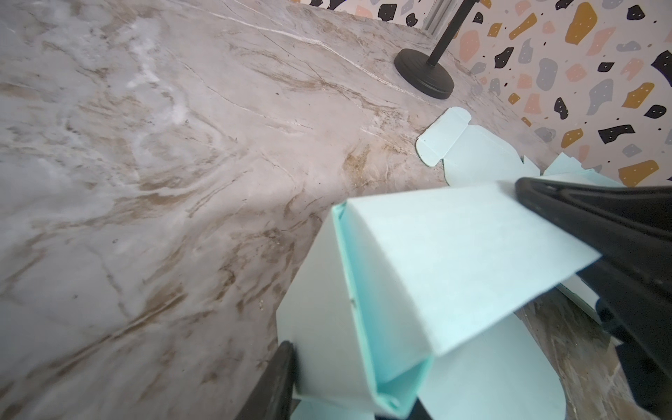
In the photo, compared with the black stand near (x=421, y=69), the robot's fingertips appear lower.
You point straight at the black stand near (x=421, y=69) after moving 153 mm to the right and 122 mm up.
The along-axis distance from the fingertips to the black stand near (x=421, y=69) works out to 388 mm.
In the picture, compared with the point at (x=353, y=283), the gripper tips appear lower.
